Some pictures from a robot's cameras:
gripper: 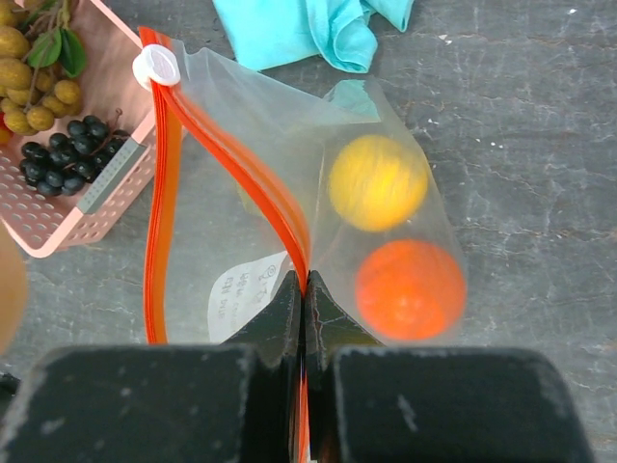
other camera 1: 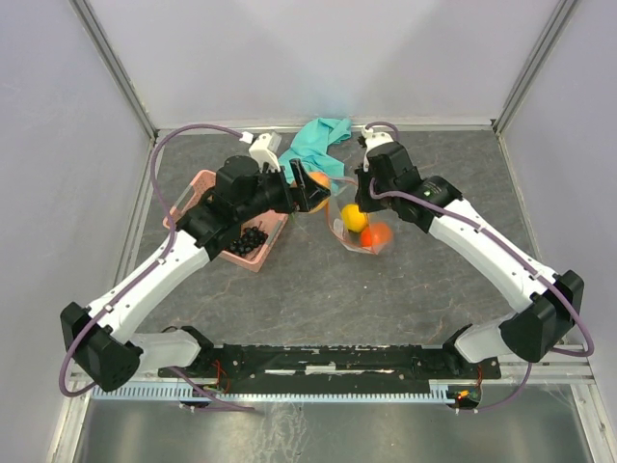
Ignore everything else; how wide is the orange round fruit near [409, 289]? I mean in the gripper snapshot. 10.2 centimeters.
